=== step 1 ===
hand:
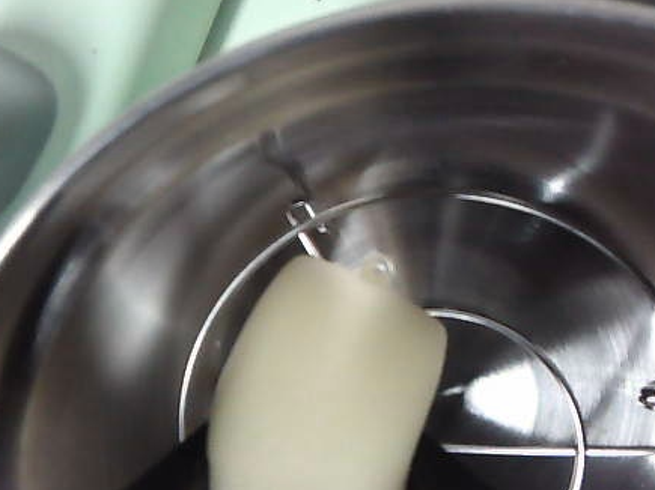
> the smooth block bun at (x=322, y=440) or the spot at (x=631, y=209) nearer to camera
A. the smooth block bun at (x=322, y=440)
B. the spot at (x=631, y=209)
A. the smooth block bun at (x=322, y=440)
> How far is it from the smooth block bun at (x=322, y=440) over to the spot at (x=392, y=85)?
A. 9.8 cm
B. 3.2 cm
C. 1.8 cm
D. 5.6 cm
D. 5.6 cm
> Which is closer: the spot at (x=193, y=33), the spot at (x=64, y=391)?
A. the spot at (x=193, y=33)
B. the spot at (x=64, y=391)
B. the spot at (x=64, y=391)
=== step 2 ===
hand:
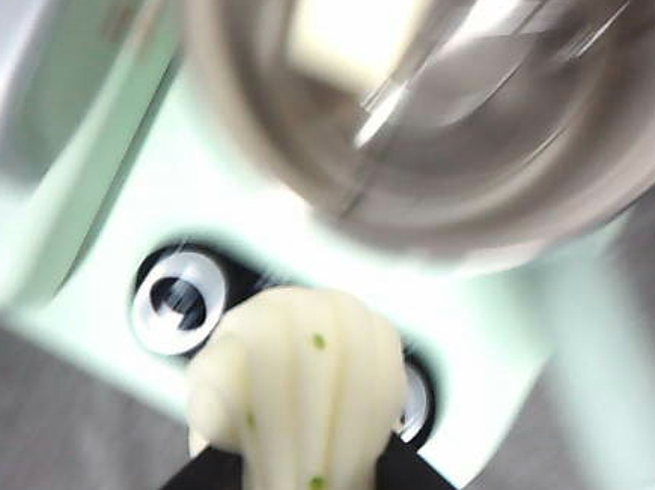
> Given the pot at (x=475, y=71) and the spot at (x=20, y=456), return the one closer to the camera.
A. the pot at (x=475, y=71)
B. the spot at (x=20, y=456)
A. the pot at (x=475, y=71)
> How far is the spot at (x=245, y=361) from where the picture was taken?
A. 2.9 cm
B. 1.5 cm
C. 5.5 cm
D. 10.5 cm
D. 10.5 cm
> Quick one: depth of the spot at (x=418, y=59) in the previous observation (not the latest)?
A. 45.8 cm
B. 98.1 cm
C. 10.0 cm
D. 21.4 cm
C. 10.0 cm
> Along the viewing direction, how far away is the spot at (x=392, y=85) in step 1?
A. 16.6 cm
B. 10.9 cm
B. 10.9 cm
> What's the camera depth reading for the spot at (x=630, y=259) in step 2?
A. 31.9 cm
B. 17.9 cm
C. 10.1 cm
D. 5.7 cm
A. 31.9 cm
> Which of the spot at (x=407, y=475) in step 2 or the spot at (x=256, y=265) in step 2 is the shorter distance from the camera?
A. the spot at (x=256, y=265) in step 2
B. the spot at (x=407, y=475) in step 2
B. the spot at (x=407, y=475) in step 2
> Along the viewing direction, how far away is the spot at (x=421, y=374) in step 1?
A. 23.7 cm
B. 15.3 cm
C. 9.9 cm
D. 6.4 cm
C. 9.9 cm
